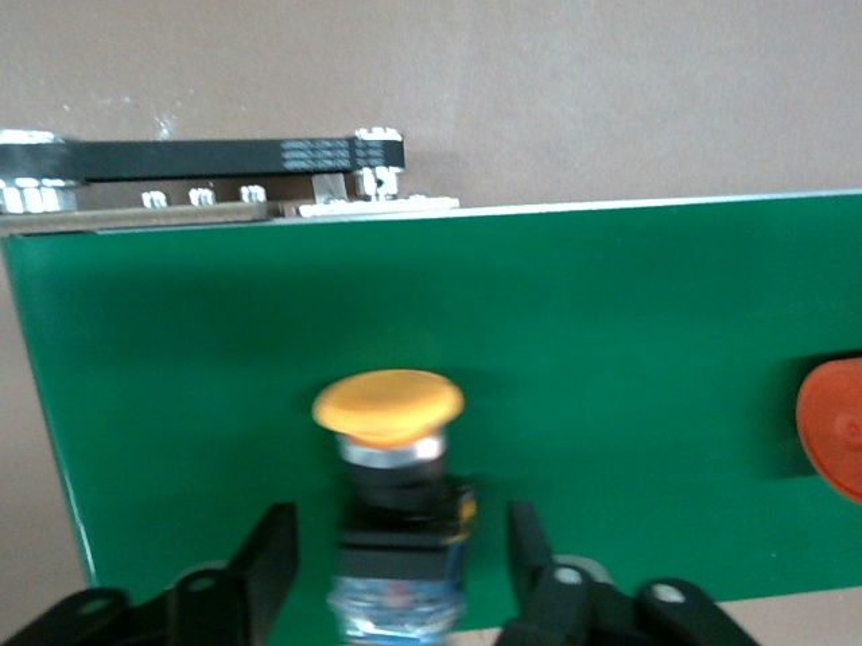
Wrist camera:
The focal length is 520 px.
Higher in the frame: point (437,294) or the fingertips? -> point (437,294)
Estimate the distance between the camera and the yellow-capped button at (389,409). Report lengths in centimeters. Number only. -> 14.8
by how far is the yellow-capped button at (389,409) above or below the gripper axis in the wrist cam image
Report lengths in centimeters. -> up by 4.1
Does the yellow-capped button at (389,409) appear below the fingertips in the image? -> no
